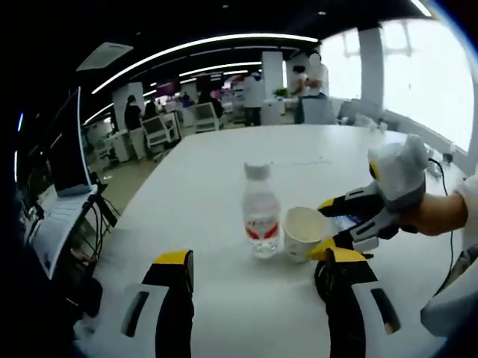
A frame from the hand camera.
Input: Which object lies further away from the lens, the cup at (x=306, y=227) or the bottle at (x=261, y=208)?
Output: My answer is the cup.
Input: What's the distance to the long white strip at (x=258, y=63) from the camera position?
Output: Maybe 441.6 cm.
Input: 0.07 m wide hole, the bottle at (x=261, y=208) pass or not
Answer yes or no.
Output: yes
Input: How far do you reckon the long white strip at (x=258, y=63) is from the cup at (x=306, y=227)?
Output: 603.2 cm
